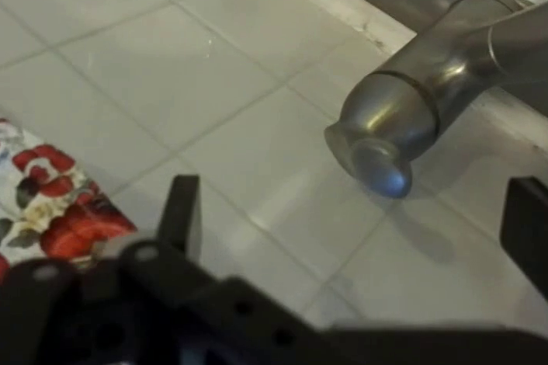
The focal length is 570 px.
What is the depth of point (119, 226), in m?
0.196
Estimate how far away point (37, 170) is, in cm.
19.4
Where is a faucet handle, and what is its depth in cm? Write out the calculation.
Position in the image: (382, 133)
Opposite edges: (355, 178), (416, 87)
Size in pixels = √((416 - 355)² + (178 - 87)²) = 110 px
Actual size ≈ 5.6 cm
Depth = focal length · actual size / size in pixels = 570 · 5.6 / 110 = 29.0 cm
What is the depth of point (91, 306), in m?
0.110
